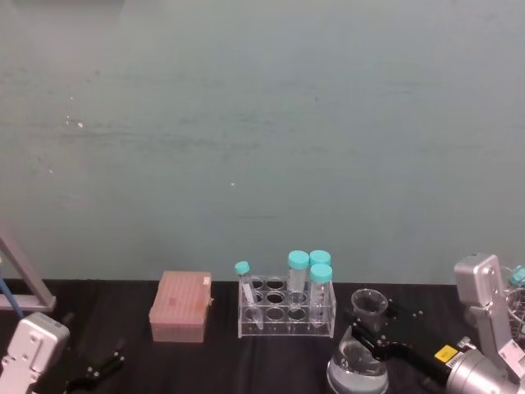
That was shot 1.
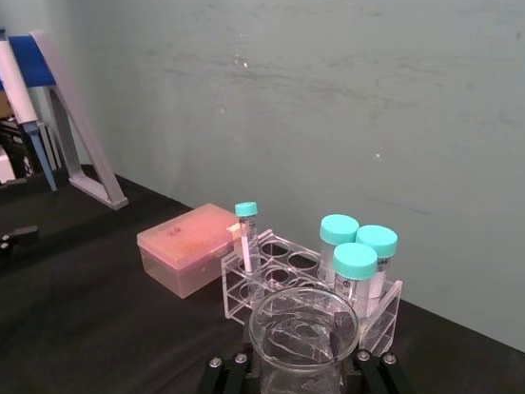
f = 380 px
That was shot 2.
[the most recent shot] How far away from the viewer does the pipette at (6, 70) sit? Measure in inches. 19.0
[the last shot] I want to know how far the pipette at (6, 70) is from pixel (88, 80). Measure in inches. 34.7
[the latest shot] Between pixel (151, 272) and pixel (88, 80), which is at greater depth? pixel (88, 80)
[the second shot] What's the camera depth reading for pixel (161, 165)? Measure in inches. 46.7
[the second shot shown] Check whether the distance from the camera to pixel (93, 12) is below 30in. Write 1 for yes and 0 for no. 0
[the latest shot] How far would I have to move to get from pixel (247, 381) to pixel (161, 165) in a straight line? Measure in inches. 43.9
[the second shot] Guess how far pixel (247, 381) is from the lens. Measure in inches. 5.0
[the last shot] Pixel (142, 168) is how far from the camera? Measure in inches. 49.9
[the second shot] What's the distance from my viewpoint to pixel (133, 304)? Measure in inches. 16.7
